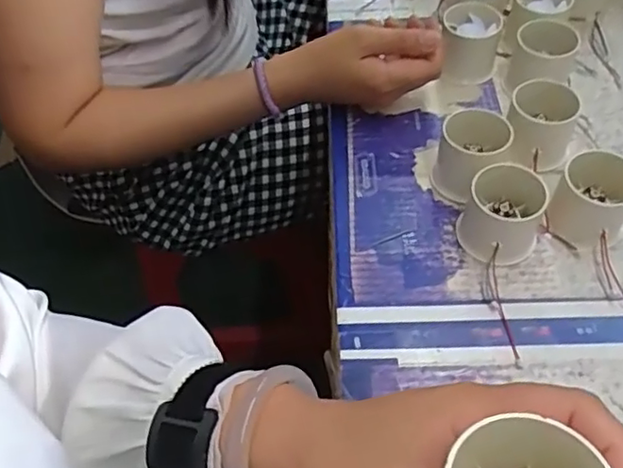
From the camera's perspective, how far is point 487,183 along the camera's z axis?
0.428 metres

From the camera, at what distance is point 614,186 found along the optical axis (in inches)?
17.02

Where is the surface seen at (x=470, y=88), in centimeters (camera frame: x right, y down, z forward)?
(14.5, -13.3, 55.0)

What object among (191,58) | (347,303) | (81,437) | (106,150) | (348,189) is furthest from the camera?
(191,58)

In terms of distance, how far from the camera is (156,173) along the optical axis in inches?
26.13

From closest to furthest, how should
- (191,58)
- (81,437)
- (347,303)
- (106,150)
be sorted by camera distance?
(81,437) < (347,303) < (106,150) < (191,58)

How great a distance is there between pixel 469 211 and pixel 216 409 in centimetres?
25.3

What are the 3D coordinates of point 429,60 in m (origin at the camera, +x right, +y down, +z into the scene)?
(0.094, -0.138, 0.482)

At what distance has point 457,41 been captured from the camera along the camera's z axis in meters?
0.531

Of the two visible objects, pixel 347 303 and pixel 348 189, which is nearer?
pixel 347 303

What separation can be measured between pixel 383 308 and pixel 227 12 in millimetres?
373

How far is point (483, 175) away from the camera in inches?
16.66

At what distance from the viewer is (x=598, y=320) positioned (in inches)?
15.88

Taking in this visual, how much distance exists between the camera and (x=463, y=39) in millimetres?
525

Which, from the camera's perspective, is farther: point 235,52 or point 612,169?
point 235,52

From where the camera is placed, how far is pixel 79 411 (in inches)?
11.81

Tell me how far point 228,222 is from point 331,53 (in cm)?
27.2

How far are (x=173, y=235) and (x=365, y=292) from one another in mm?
333

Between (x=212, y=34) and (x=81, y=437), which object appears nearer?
(x=81, y=437)

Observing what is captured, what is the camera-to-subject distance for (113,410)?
11.76 inches

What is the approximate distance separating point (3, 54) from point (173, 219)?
0.860 ft

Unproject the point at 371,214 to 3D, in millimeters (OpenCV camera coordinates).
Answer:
(47, -15, 470)

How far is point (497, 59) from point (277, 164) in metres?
0.257
